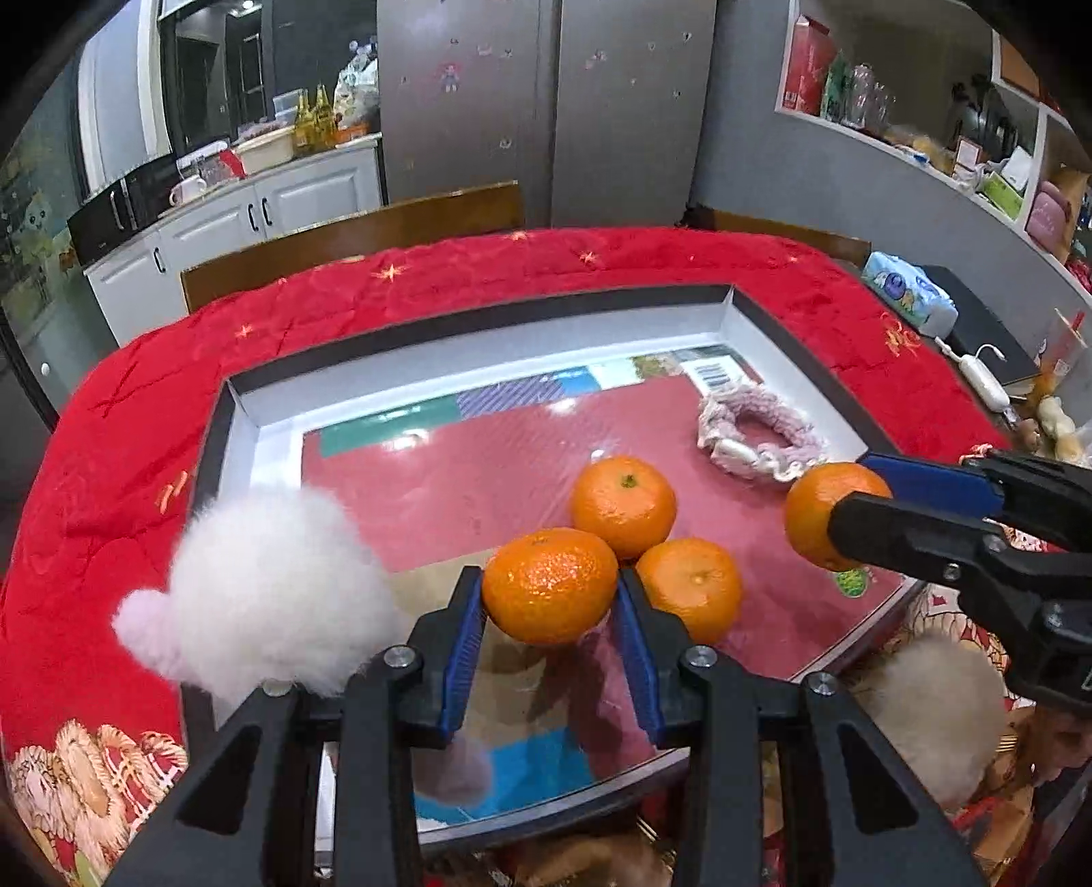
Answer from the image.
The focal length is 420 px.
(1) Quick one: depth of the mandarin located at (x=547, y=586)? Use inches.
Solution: 3.9 in
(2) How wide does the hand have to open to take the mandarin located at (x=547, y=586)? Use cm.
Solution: 3.6 cm
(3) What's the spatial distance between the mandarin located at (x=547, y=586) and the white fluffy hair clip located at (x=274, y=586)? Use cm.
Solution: 6.3 cm
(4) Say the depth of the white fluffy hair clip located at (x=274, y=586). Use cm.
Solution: 6.4 cm
